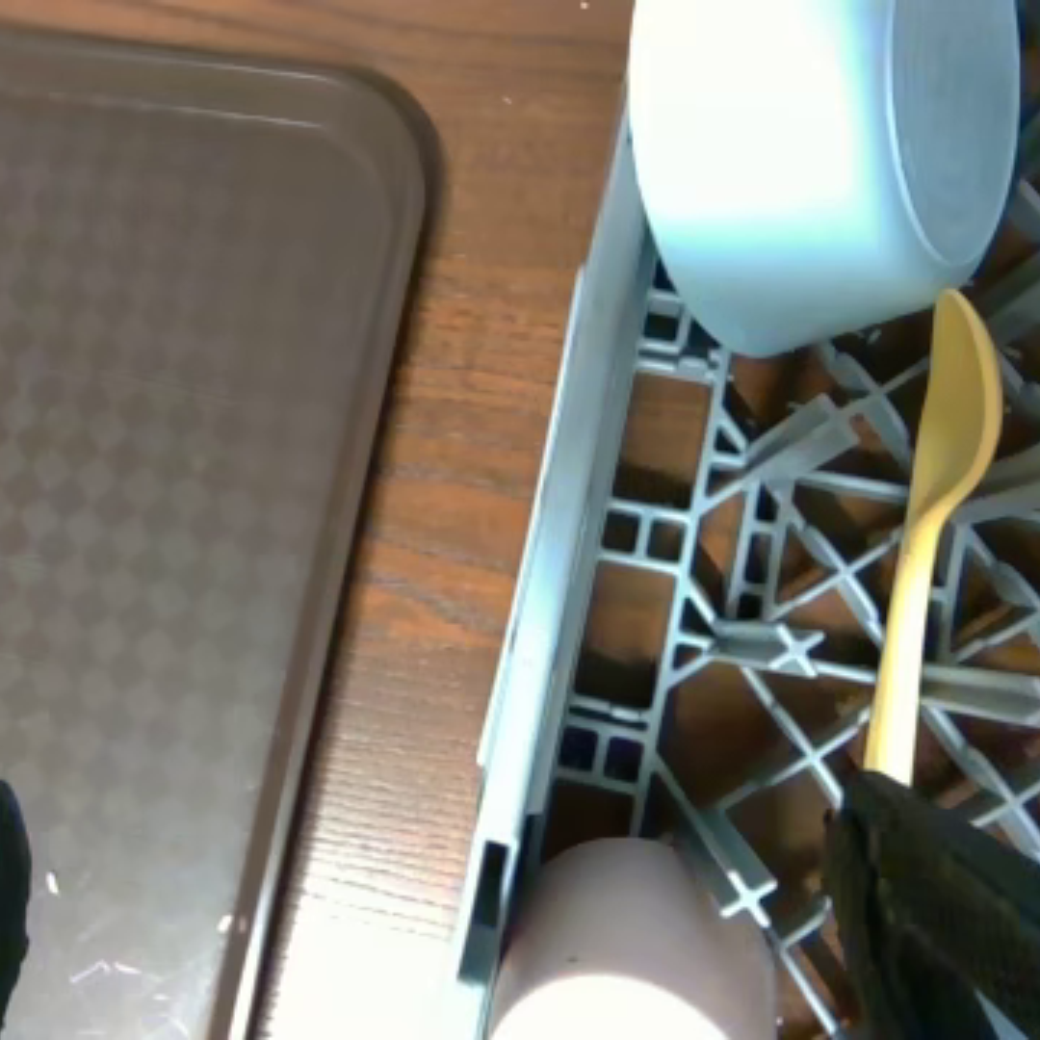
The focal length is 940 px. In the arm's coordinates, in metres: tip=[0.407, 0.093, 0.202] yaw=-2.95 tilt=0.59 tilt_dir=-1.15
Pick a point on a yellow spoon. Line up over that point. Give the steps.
Yellow spoon: at (960, 417)
Where the gripper would land: (489, 752)
Error right in the image: about 0.109 m
Error up in the image: about 0.077 m
Image right, in the arm's axes = (cos(yaw), sin(yaw)) = (cos(-2.95), sin(-2.95)) = (-0.982, -0.190)
Image up, in the arm's axes = (-sin(yaw), cos(yaw)) = (0.190, -0.982)
Move = error right * image right + error up * image up = 0.109 * (-0.982, -0.190) + 0.077 * (0.190, -0.982) = (-0.092, -0.096) m
New position = tip + move = (0.407, 0.093) + (-0.092, -0.096) = (0.315, -0.003) m
Distance to move = sqrt((-0.092)^2 + (-0.096)^2) = 0.133 m
Already lined up (within 0.02 m)? 0.133 >= 0.02, so no
